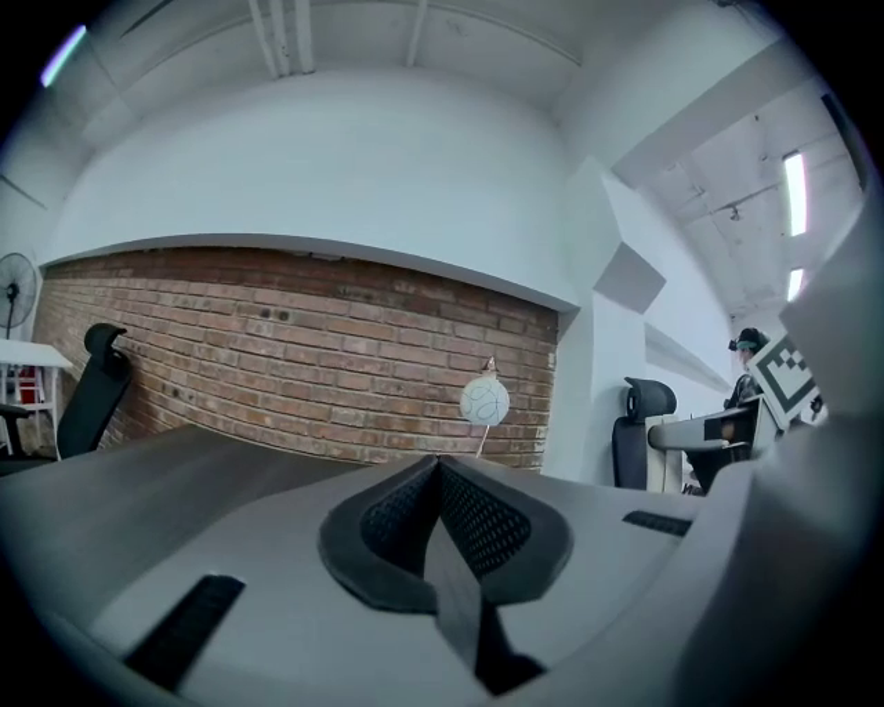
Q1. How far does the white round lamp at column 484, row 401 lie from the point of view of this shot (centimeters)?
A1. 50.1

